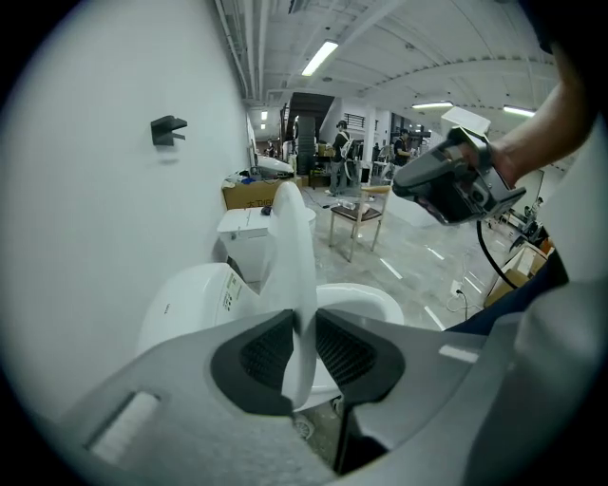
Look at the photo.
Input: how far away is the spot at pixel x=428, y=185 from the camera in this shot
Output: 0.16 m
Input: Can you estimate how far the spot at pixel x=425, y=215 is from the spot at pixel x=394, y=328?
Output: 2.59 m
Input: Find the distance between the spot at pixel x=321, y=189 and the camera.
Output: 3.86 m
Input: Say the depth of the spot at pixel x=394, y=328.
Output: 0.07 m
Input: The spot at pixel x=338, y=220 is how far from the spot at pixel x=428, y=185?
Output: 1.96 m
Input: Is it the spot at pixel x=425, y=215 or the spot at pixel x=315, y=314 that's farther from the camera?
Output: the spot at pixel x=425, y=215
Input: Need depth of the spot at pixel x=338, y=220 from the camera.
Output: 2.09 m
